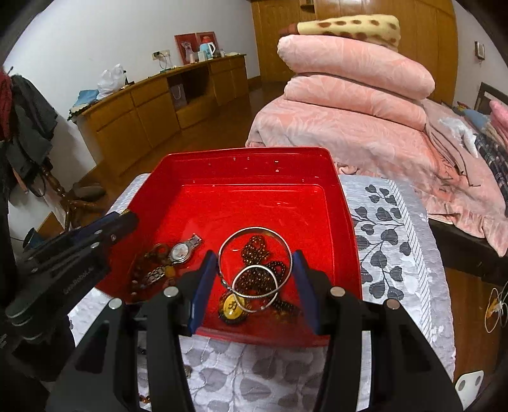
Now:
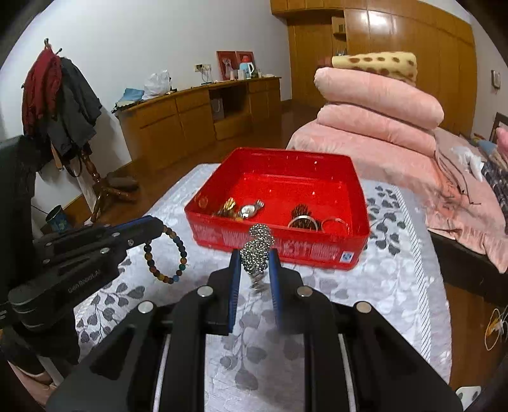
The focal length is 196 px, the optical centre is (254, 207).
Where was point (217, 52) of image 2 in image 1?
[176, 37]
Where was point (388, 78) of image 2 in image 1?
[367, 43]
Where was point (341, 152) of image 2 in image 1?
[314, 135]
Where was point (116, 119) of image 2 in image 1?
[74, 125]
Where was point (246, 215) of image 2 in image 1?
[180, 259]
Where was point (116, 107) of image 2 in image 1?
[71, 113]
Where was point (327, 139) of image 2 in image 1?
[296, 118]
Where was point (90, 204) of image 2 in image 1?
[61, 221]
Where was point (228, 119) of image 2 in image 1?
[191, 105]
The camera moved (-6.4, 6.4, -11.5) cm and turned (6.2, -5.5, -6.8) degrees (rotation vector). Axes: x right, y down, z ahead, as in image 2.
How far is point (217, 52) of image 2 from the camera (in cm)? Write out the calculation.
Same point in image 1: (176, 37)
Lens distortion: too large to triangulate
Estimated depth ≈ 187.6 cm
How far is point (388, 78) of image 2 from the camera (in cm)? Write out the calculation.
Same point in image 1: (367, 43)
Lens distortion: too large to triangulate
Estimated depth ≈ 57.1 cm
